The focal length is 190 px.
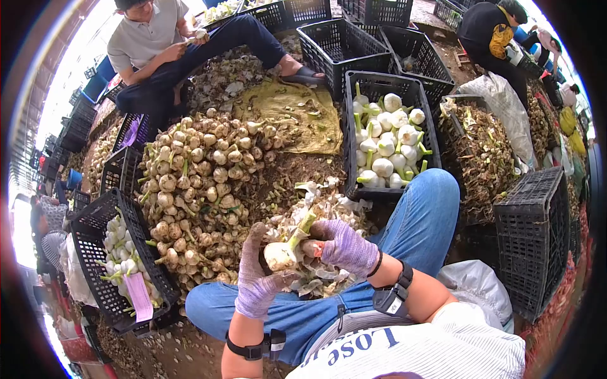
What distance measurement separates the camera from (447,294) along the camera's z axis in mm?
236

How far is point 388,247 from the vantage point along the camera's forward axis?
1.351ft

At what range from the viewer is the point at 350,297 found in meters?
0.389

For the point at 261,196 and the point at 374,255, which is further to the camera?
the point at 261,196

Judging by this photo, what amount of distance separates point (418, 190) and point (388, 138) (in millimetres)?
244

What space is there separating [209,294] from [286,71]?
1022 mm

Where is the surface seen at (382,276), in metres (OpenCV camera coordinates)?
(0.114, 0.121, 0.254)

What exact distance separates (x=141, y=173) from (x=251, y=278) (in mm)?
891

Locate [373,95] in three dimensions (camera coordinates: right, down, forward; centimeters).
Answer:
(27.5, -40.6, 68.6)

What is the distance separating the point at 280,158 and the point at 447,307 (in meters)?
0.763

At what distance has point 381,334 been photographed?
0.200 meters

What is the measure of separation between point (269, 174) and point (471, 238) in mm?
927

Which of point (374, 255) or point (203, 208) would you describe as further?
point (203, 208)

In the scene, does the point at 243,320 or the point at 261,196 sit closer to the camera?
the point at 243,320

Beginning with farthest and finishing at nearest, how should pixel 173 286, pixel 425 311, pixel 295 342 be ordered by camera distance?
pixel 173 286
pixel 295 342
pixel 425 311

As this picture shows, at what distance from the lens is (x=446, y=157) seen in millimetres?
602

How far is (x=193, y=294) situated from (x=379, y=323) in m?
0.437

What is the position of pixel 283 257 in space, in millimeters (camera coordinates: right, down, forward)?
(-32, 89, 262)

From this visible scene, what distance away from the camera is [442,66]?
2.091 ft

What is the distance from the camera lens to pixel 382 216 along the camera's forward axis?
2.352ft

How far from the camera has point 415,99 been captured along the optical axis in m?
0.614

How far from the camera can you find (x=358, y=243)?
0.859 feet

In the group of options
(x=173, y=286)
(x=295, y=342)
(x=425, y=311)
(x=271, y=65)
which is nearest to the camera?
(x=425, y=311)
